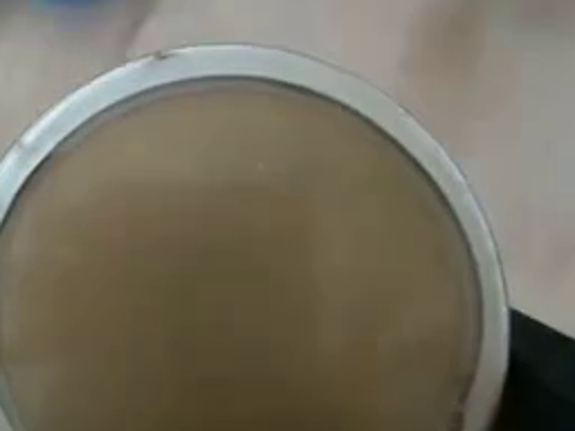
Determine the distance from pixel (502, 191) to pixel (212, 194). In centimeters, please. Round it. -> 38 centimeters
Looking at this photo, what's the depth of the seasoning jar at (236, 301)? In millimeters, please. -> 80 millimeters
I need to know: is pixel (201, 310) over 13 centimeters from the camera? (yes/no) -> no
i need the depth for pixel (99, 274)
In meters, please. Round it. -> 0.08 meters
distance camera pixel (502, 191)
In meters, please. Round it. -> 0.44 meters
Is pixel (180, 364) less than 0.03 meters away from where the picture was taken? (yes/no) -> no
